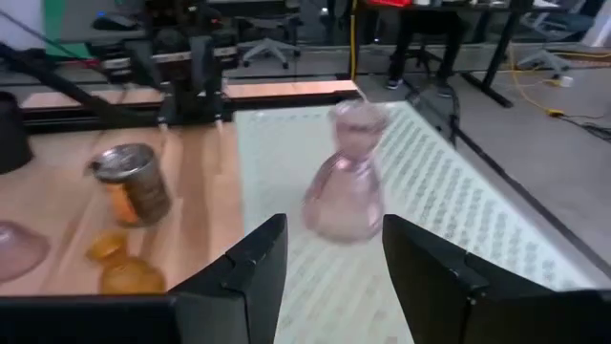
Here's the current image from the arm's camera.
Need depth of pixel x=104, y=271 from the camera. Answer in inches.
12.5 in
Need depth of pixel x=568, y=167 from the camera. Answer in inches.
83.2 in
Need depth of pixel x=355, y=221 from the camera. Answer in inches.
9.3 in
